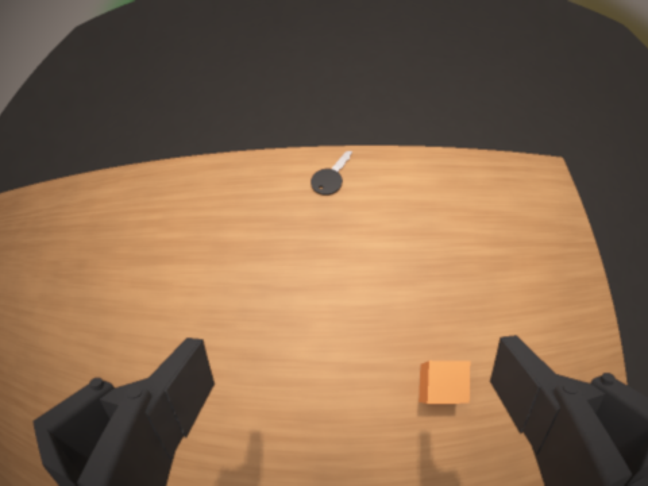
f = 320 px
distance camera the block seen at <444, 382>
It's 0.172 meters away.

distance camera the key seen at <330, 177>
It's 0.275 meters away.

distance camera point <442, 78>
It's 1.622 meters away.

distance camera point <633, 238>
It's 1.074 meters away.

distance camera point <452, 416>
It's 0.184 meters away.

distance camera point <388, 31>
It's 1.911 meters away.

